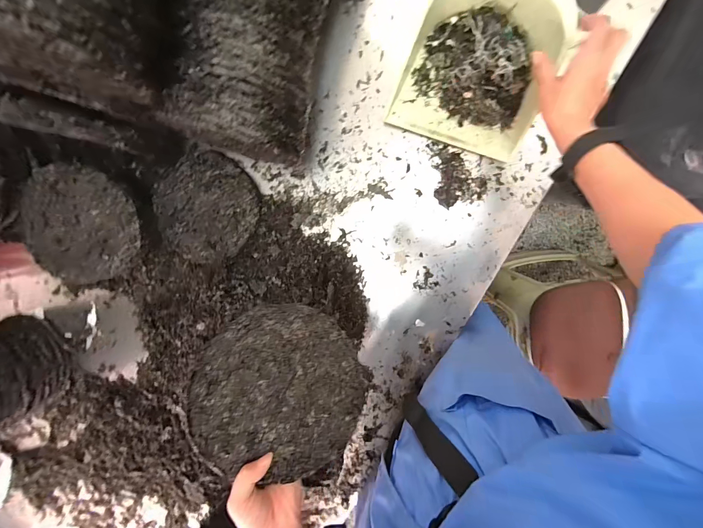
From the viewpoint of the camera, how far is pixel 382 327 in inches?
23.21

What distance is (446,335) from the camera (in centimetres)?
57.7

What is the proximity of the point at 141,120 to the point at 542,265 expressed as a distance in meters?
1.34

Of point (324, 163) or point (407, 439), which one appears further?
point (324, 163)

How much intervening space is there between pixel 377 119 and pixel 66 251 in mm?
614

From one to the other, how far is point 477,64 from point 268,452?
615mm

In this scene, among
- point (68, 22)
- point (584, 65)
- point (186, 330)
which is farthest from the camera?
point (186, 330)

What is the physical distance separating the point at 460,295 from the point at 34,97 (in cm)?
67.7

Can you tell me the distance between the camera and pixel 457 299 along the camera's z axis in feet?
1.84

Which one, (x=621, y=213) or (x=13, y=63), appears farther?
(x=13, y=63)

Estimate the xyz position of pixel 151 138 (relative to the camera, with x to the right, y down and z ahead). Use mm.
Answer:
(-317, -199, 487)

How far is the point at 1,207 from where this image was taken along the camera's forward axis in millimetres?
530

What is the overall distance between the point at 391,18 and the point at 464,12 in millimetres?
115

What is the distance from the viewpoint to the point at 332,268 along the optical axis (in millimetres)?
567

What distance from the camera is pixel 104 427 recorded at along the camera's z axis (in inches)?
27.69

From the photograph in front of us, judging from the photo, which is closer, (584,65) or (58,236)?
(584,65)

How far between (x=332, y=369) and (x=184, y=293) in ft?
1.28

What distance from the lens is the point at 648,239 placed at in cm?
28.6

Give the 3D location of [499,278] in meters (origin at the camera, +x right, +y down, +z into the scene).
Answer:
(0.462, 0.045, 0.958)

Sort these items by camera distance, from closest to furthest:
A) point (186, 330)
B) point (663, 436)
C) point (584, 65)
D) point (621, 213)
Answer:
point (663, 436)
point (621, 213)
point (584, 65)
point (186, 330)

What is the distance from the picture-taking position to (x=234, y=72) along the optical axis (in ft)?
1.17

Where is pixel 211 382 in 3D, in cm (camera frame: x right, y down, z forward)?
(-16.4, 13.9, 36.2)

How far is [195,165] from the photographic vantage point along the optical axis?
57.4 centimetres
